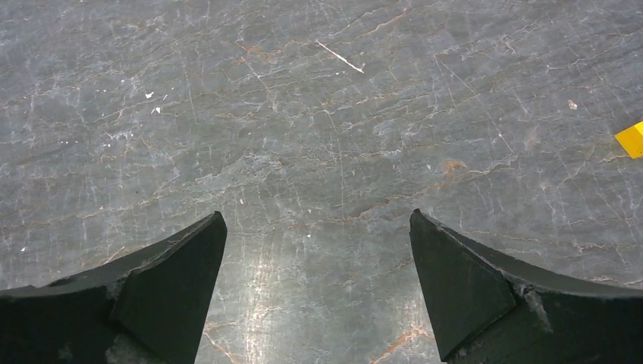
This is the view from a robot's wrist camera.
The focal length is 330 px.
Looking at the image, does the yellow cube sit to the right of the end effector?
Yes.
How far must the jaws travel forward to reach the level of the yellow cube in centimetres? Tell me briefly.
12.4cm.
